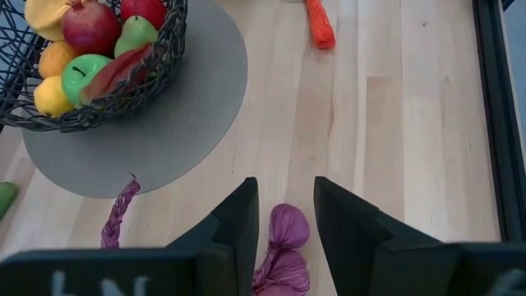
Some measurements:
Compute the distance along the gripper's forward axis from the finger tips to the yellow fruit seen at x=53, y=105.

Around 10.0 inches to go.

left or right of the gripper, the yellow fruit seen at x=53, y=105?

I'd say left.

